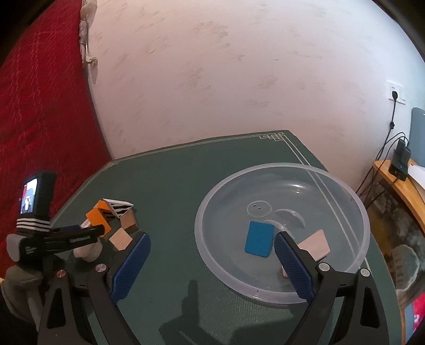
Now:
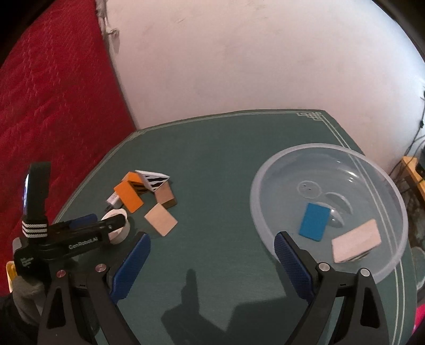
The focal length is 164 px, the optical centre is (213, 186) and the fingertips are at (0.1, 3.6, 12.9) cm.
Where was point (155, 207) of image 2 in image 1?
[118, 231]
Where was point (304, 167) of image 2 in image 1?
[255, 187]
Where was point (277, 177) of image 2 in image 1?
[227, 199]
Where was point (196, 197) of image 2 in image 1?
[155, 223]
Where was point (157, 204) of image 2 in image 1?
[120, 229]
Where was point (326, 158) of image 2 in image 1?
[281, 177]
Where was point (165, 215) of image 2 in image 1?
[127, 239]
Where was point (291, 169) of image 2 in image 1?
[241, 191]
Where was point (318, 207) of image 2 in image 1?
[262, 225]
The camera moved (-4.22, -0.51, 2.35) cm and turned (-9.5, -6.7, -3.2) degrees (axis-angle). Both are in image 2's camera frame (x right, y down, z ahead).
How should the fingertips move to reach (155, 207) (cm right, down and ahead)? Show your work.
Same point in image 1: (118, 231)
Lens distortion: too large to triangulate
Estimated depth ≈ 21.8 cm
Right of the camera ≈ -8.1 cm
Down from the camera ≈ 2.9 cm
Offset = (right, down, depth) - fingertips = (-8.1, 2.9, 21.8) - (0.1, 3.6, 12.9) = (-8.2, -0.7, 8.9) cm
Would closing now pinch that exact spot? no
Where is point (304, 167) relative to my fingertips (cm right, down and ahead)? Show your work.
Same point in image 1: (255, 187)
Lens distortion: too large to triangulate
Estimated depth ≈ 23.0 cm
Right of the camera ≈ 14.3 cm
Down from the camera ≈ -3.1 cm
Offset = (right, down, depth) - fingertips = (14.3, -3.1, 23.0) - (0.1, 3.6, 12.9) = (14.2, -6.7, 10.1) cm
Would closing now pinch that exact spot? no
